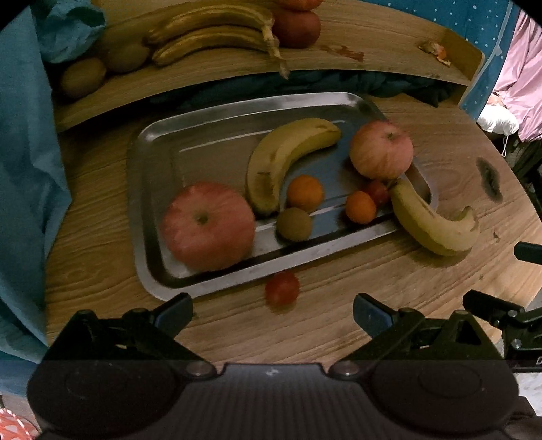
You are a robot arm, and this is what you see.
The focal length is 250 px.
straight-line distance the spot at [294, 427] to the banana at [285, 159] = 8 inches
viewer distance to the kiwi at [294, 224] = 8 inches
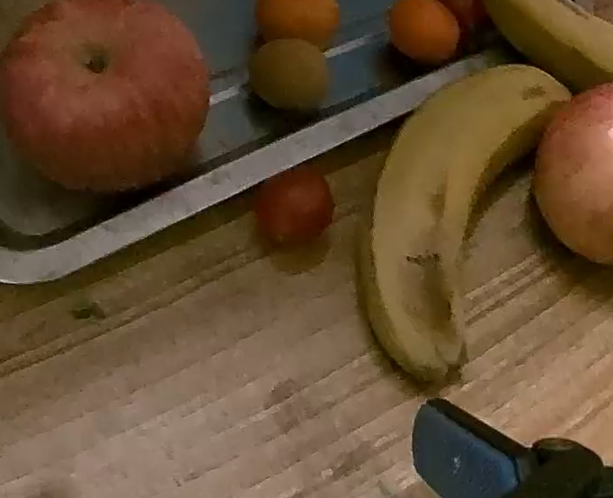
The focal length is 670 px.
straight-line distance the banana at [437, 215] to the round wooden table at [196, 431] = 4 inches
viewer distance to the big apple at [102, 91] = 7 inches
